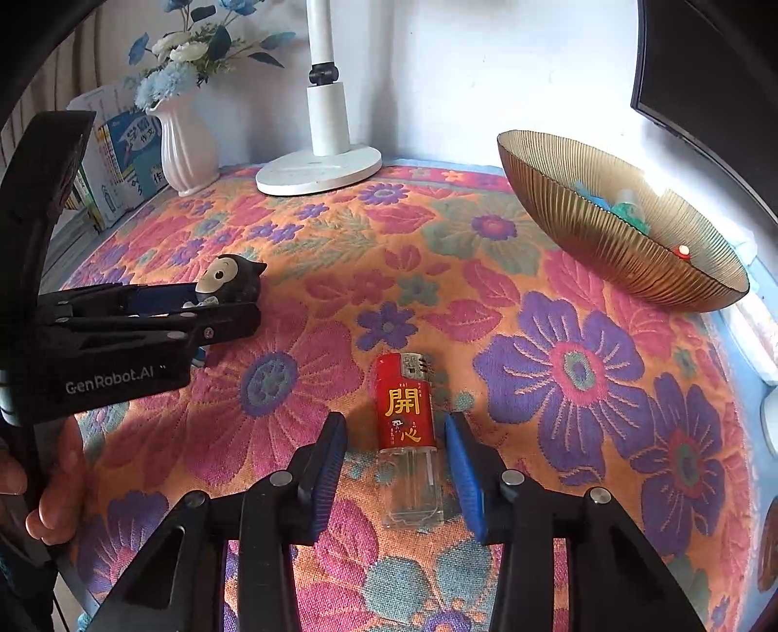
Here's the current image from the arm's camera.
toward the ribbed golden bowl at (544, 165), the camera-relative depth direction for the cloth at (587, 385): farther
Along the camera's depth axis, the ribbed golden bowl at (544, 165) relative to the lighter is farther.
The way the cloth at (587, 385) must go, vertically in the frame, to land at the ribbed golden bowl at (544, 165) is up.
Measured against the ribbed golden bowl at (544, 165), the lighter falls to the left in the image.
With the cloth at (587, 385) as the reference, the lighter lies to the left in the picture.
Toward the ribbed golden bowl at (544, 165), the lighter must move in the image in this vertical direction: up.
